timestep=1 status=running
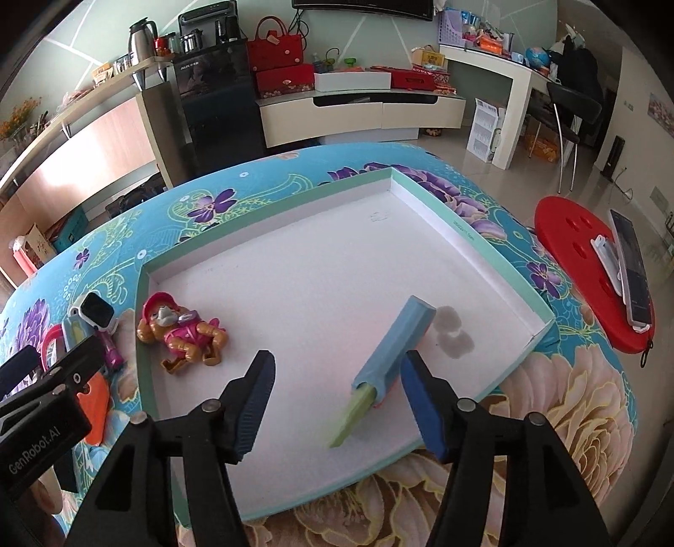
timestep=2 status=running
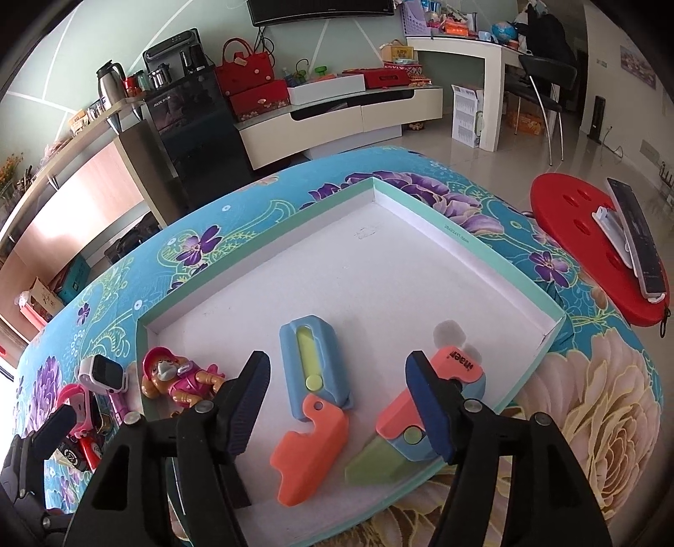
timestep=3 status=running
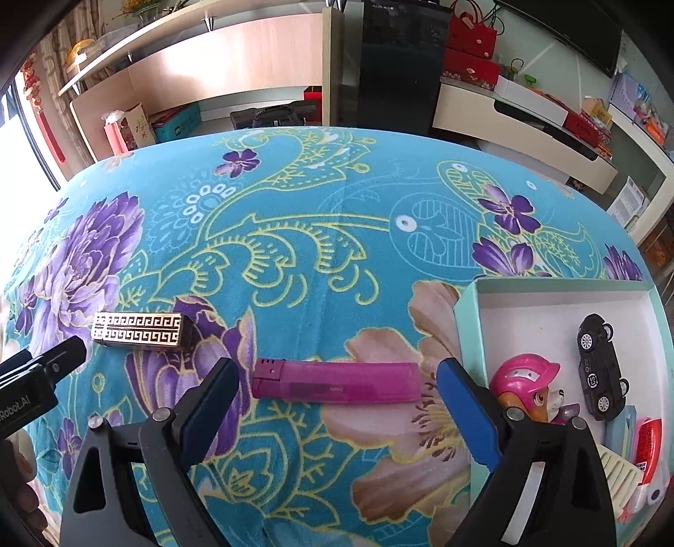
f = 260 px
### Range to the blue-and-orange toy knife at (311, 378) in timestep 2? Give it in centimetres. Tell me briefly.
Depth: 15.5 cm.

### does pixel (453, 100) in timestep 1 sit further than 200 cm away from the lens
No

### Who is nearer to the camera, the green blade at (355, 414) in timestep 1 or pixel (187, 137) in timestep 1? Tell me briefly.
The green blade at (355, 414) in timestep 1 is nearer.

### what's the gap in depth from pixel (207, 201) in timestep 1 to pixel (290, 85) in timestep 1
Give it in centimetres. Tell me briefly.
Around 73.5 cm, I think.

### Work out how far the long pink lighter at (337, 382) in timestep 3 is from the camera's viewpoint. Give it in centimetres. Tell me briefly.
About 11.2 cm from the camera.

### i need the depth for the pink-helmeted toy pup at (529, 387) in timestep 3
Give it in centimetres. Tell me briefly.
8.2 cm or so.

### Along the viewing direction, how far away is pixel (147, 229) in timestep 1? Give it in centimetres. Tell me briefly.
It's 27.5 cm away.

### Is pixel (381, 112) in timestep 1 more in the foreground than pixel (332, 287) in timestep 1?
No

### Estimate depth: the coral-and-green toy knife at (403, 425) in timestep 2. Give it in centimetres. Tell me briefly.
12.7 cm, roughly.

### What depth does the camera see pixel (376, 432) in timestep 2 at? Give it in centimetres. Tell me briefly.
Around 14.1 cm.

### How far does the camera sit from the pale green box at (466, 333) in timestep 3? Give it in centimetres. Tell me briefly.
About 12.1 cm.

